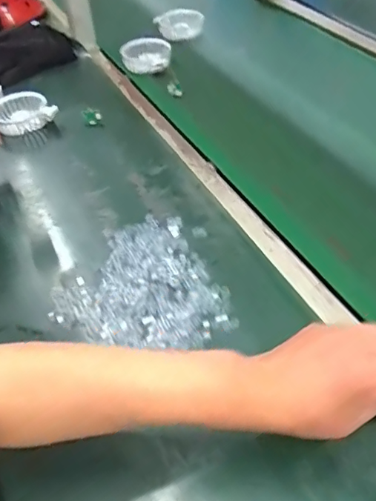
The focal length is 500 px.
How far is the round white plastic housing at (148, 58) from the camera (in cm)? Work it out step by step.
Endpoints: (119, 53), (171, 53)
Actual size ≈ 9.6 cm
Size in pixels = 171 − 119 = 52 px
Distance from the camera = focal length × actual size / size in pixels = 500 × 9.6 / 52 = 92.3 cm
